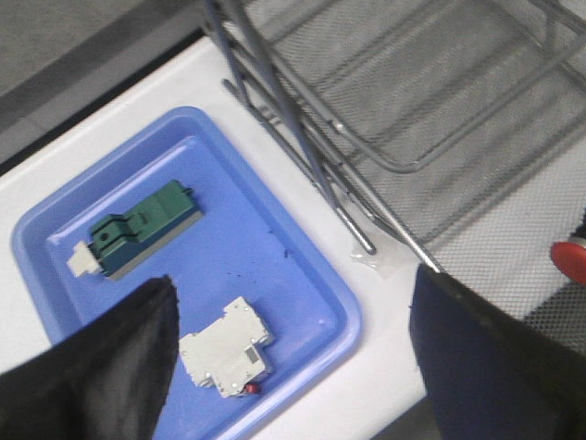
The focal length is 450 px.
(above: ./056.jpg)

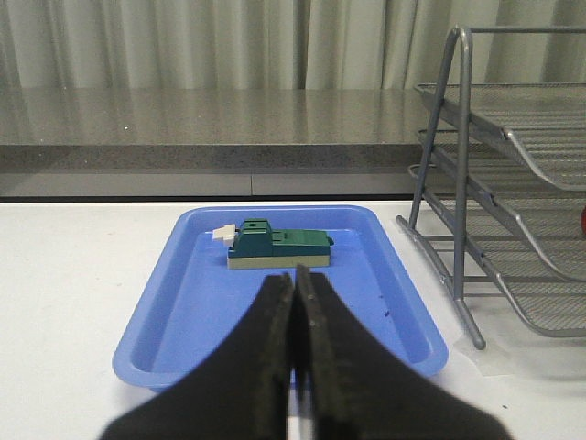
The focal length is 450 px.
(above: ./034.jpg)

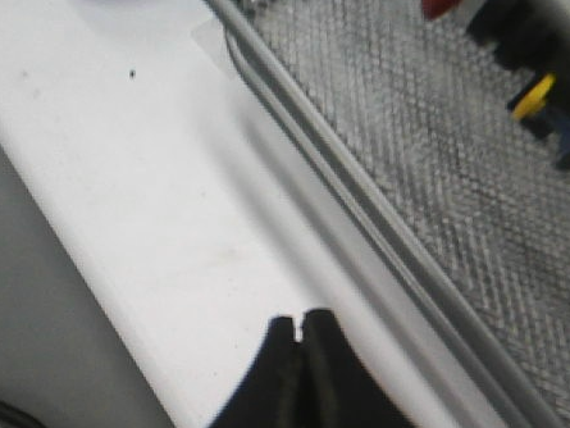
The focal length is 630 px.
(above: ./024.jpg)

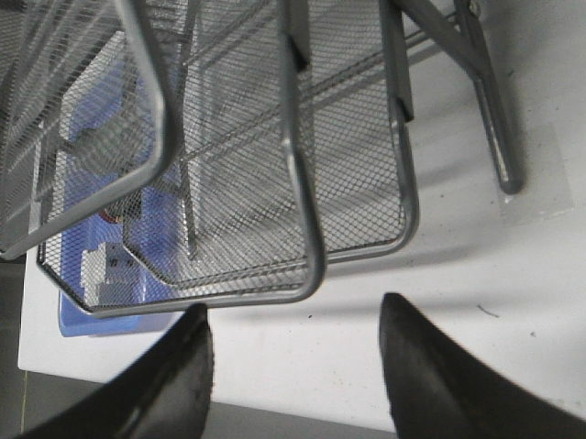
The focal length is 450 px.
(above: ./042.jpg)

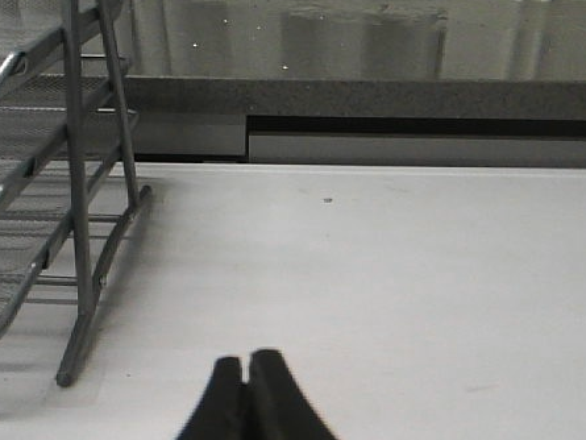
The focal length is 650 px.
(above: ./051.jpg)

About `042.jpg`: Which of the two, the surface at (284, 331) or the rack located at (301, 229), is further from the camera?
The surface at (284, 331)
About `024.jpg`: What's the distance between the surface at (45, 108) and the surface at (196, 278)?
9.9 centimetres
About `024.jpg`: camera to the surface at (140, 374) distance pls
24.3 centimetres
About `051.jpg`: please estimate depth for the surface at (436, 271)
51.4 centimetres
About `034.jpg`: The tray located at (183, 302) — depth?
45.8 centimetres
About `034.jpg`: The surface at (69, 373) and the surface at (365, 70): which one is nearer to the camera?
The surface at (69, 373)
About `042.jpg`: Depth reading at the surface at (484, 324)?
21.5 centimetres
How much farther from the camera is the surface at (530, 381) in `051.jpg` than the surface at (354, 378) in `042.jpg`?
13.5 centimetres
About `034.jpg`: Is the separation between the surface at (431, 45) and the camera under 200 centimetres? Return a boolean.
True
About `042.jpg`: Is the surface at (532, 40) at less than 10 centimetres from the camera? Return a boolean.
False
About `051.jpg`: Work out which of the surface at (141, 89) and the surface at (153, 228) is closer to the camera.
The surface at (153, 228)
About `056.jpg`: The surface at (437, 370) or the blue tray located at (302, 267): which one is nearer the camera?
The surface at (437, 370)
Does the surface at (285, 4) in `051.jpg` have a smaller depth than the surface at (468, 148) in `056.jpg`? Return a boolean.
False
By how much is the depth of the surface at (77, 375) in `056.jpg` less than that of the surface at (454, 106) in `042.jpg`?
16.7 centimetres
